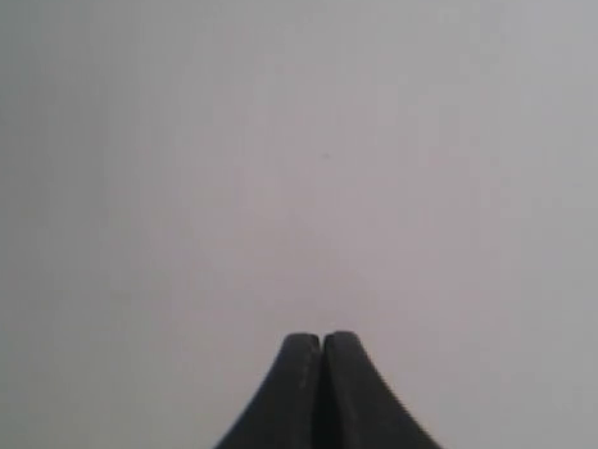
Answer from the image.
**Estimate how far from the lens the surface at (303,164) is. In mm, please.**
I'd estimate 664 mm.

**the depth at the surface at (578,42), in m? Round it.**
Depth: 0.59 m.

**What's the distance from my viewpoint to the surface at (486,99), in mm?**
It's about 616 mm away.

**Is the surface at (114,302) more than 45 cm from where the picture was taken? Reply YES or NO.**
YES

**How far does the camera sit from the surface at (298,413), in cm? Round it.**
The depth is 9 cm.

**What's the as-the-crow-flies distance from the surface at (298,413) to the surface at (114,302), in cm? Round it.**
Best guess: 68 cm.

